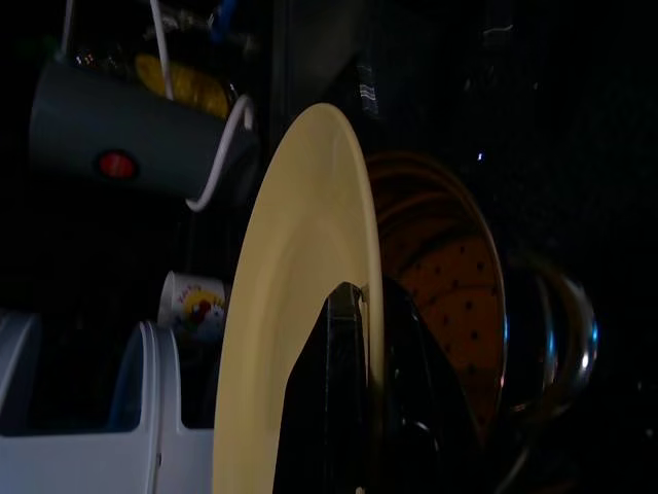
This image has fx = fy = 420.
> Which of pixel [295, 105] or pixel [200, 324] is the shorter distance from the camera?
Pixel [200, 324]
> Need the farther of pixel [263, 383] and pixel [177, 325] from the camera.
Pixel [177, 325]
> In this picture, how far from the camera is pixel [316, 116]?
Approx. 16.0cm
> Camera distance of pixel [631, 191]?
Approx. 14.7cm
> Q: distance between pixel [287, 290] and pixel [263, 383]?
Approx. 5.3cm
> Any idea how far pixel [631, 191] is from pixel [177, 325]?
Approx. 41.4cm
> what depth is pixel [287, 290] at
Approx. 21.5cm
